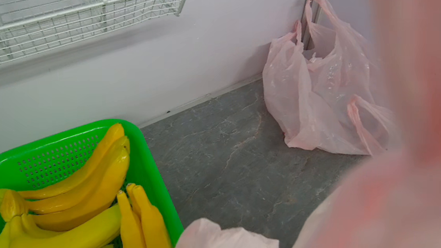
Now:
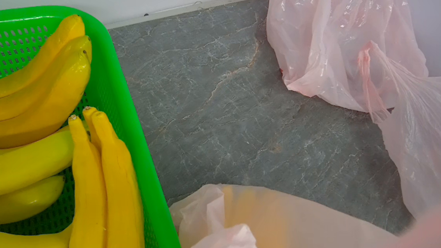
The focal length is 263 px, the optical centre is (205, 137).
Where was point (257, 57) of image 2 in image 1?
[262, 126]
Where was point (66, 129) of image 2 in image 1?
[115, 204]
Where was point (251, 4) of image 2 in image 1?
[251, 86]
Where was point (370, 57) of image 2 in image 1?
[357, 108]
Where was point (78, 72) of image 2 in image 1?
[121, 162]
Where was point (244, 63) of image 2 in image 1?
[251, 133]
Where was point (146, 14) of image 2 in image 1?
[168, 111]
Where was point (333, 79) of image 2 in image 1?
[327, 131]
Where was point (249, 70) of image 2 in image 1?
[256, 138]
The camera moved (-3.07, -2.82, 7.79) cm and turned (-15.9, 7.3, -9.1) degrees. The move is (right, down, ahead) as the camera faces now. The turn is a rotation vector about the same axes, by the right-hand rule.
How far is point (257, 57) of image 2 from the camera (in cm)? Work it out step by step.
In image 1: (262, 126)
Lens distortion: small, but non-square pixels can throw off triangulation
Estimated depth ≈ 49.8 cm
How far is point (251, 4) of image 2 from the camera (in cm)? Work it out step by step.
In image 1: (251, 86)
Lens distortion: small, but non-square pixels can throw off triangulation
Estimated depth ≈ 56.4 cm
